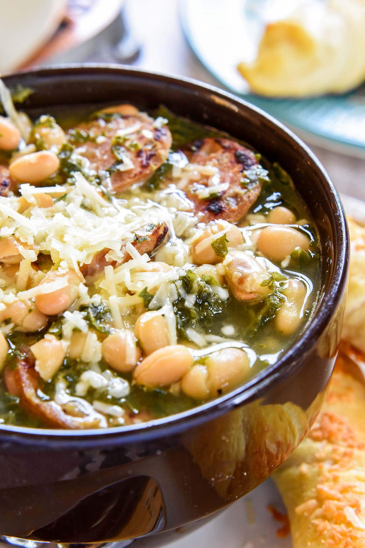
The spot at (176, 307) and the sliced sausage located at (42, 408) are four centimetres apart.
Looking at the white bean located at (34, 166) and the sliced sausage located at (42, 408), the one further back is the white bean.
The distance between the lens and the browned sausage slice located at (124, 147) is twenty-seven centimetres.
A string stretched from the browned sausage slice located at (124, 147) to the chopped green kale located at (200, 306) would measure seven centimetres.
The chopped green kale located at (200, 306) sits twenty-three centimetres from the camera.
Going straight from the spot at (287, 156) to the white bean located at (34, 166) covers seven centimetres.
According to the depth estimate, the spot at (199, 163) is twenty-seven centimetres from the camera.
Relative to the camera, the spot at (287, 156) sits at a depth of twenty-six centimetres.
